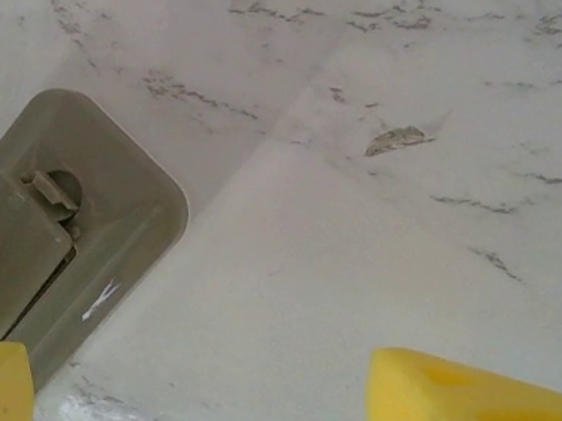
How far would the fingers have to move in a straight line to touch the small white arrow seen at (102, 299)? Distance is 4.4 cm.
